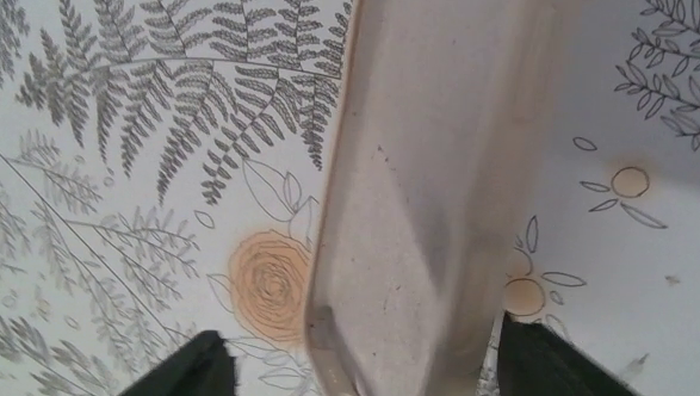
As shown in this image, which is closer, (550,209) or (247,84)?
(550,209)

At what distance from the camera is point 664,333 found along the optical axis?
0.130 meters

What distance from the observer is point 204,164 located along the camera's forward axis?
0.178 meters

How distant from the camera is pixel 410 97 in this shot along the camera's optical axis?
13.8 centimetres

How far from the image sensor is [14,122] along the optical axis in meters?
0.214

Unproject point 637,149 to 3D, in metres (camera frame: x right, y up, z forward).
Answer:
(0.072, 0.012, 0.124)

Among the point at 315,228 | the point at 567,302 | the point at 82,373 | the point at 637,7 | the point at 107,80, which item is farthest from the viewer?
the point at 82,373

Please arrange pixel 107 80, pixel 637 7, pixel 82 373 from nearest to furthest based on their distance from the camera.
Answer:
1. pixel 637 7
2. pixel 107 80
3. pixel 82 373

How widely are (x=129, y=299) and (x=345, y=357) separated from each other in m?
0.093

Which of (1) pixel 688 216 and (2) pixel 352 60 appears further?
(2) pixel 352 60

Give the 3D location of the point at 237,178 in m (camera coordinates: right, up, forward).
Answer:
(-0.038, 0.007, 0.174)

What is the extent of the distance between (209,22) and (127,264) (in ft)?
0.326

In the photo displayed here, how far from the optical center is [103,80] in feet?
0.623

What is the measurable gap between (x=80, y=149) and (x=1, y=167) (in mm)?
50

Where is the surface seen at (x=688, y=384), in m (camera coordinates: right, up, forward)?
(0.087, -0.048, 0.130)

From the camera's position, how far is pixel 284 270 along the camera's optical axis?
0.173 m

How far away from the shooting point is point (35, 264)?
0.225 metres

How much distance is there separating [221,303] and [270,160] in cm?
5.7

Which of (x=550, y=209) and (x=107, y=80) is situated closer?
(x=550, y=209)

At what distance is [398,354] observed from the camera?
0.497 ft

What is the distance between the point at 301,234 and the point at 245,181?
2.6cm

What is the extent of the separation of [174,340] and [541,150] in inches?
5.94

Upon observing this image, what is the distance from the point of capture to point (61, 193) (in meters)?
0.210
